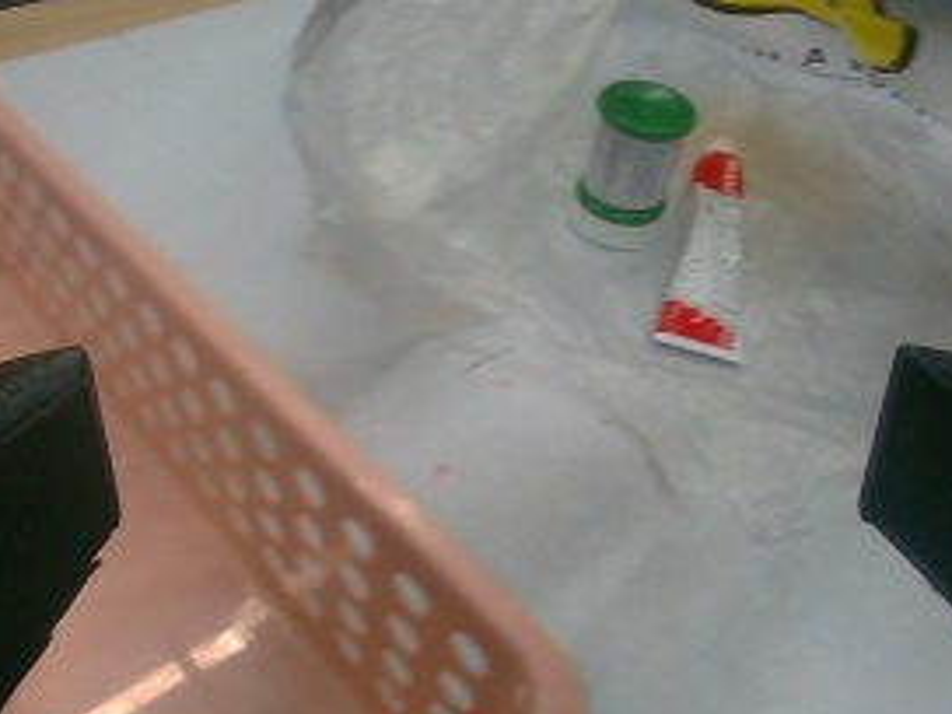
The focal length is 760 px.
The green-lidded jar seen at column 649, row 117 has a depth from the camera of 287 millimetres.
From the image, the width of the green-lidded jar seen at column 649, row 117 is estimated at 32 millimetres.
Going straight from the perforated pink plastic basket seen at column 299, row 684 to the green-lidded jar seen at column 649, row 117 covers 235 millimetres.
